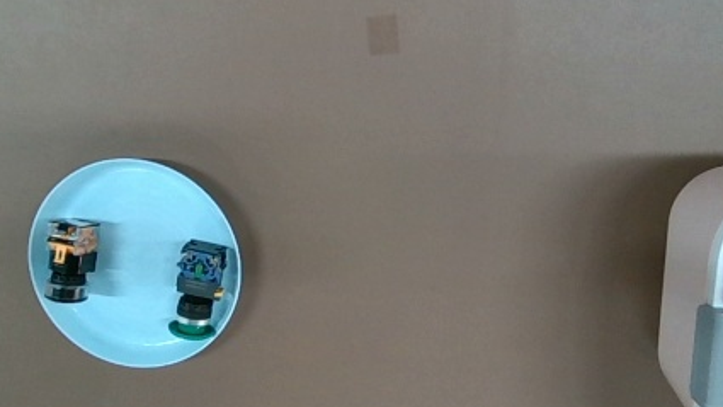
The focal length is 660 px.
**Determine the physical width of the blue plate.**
~18 cm.

